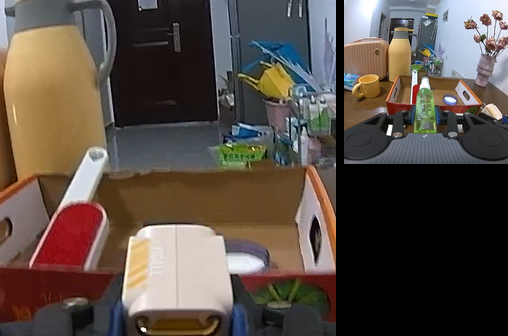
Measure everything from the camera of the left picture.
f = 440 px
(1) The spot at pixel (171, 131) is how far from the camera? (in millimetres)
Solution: Close to 4684 millimetres.
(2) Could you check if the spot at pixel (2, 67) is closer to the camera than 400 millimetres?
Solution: No
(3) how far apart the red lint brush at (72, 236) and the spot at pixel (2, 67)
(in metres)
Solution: approx 0.347 metres
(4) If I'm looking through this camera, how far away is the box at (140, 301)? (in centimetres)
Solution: It's roughly 11.2 centimetres from the lens.
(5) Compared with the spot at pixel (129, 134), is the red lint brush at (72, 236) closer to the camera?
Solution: Yes
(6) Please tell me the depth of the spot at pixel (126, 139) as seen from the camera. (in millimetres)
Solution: Somewhere near 4545 millimetres.
